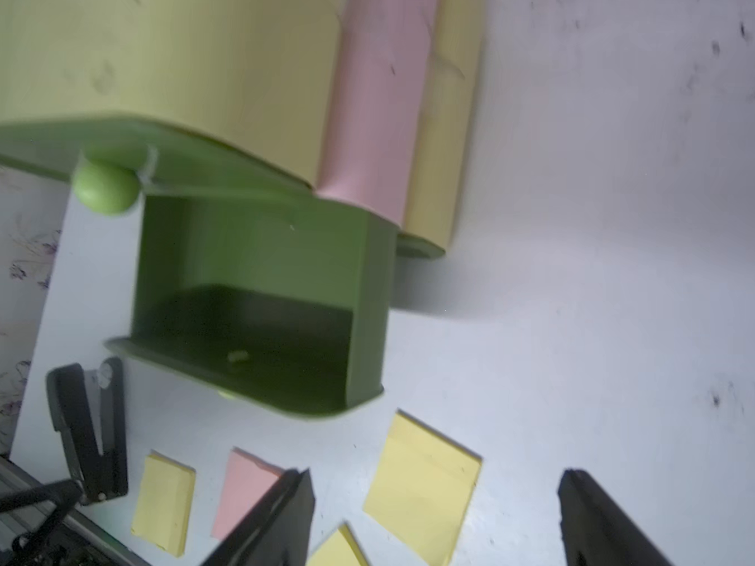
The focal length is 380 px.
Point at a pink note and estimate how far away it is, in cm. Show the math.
Position in the image: (251, 475)
Edge pixels: (219, 539), (257, 459)
Span in pixels = √((257 − 219)² + (539 − 459)²) = 89 px
Physical span ≈ 8.5 cm
Distance = focal length × physical span / span in pixels = 380 × 8.5 / 89 = 36.3 cm
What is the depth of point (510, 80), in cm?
30.3
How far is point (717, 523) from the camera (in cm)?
21.6
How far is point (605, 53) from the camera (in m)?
0.276
